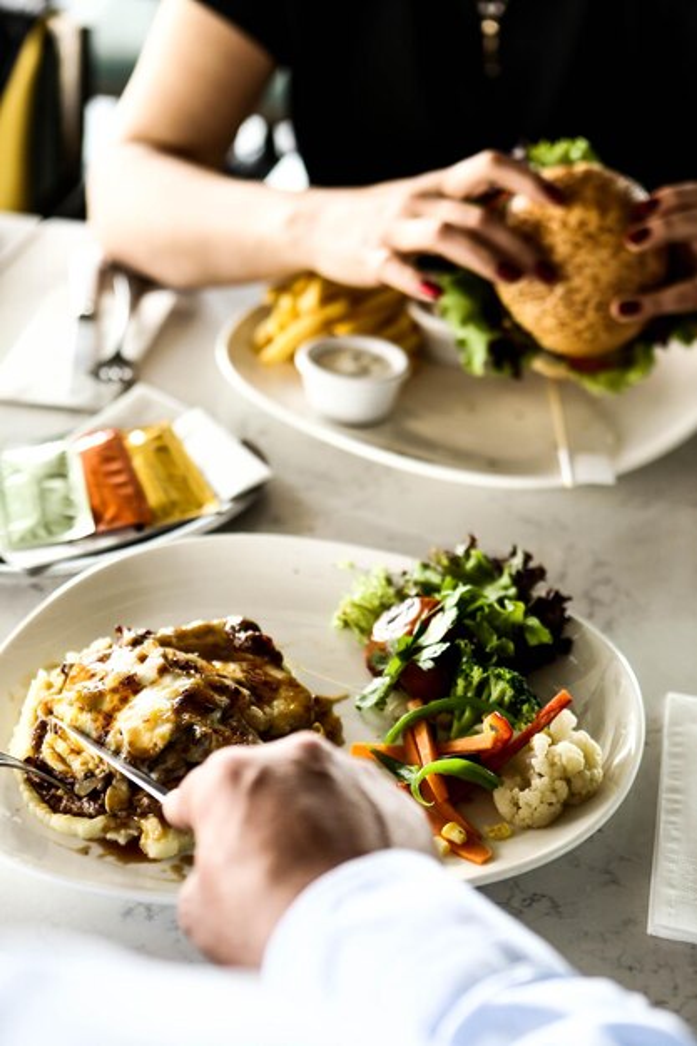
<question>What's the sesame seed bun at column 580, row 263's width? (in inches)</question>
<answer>4.3</answer>
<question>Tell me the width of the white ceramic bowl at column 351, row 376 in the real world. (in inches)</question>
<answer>2.4</answer>
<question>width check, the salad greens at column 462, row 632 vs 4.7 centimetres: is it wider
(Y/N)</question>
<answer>Y</answer>
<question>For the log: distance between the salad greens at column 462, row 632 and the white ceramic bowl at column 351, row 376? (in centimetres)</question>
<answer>24.0</answer>
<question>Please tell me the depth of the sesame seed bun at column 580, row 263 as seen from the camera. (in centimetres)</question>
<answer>101.7</answer>
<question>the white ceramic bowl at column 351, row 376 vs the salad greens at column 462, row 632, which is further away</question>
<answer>white ceramic bowl</answer>
